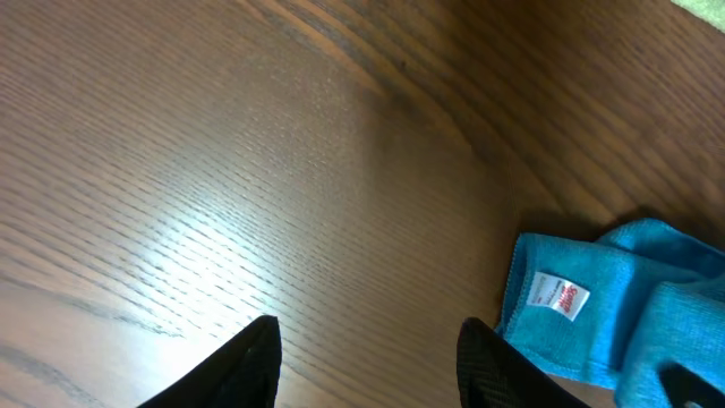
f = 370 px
[request] Looking at this frame, should the TCP go left to align with the cloth at [646, 329]? (yes/no)
[reply] No
[request] Approach-axis distance from fingertips to the cloth at [646, 329], please. Report lengths in centimetres.
[reply] 8
